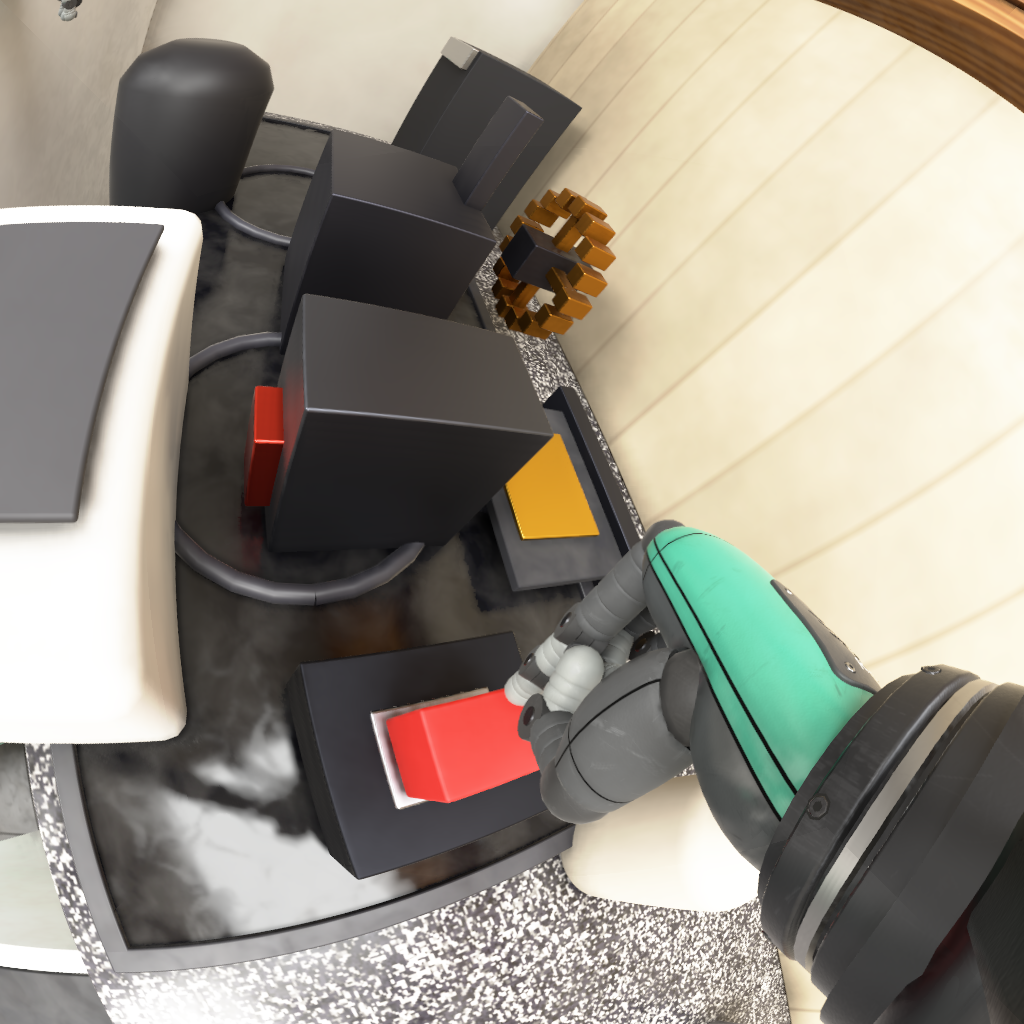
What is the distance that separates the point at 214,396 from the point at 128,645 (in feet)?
0.963

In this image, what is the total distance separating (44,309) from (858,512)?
0.601 m

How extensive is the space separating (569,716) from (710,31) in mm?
908

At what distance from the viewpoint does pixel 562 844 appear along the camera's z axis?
301 mm

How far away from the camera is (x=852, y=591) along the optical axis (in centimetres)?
37.0

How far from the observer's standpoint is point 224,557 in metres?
0.285

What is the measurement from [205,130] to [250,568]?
49.3cm

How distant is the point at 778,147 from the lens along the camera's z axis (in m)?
0.381

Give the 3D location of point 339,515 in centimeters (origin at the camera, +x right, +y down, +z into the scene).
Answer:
(-11.3, 0.2, 29.1)

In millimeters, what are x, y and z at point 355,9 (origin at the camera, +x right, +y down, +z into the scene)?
(-386, -1240, 615)

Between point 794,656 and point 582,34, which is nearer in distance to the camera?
point 794,656

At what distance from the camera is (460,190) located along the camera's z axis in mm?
376

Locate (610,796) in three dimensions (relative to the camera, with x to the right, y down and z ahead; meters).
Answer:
(0.023, 0.068, 0.095)

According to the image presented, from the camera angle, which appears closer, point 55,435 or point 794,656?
point 794,656

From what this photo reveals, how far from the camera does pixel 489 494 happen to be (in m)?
0.330

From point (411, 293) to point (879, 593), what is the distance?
525mm

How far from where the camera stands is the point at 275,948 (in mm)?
166

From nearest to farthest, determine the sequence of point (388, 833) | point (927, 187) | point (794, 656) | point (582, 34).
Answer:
1. point (794, 656)
2. point (388, 833)
3. point (927, 187)
4. point (582, 34)

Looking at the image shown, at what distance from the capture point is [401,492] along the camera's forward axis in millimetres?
289

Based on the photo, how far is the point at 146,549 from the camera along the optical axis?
14.4 cm

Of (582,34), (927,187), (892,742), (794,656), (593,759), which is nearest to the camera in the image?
(892,742)

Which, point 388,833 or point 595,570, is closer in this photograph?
point 388,833

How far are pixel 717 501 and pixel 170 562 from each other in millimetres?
524
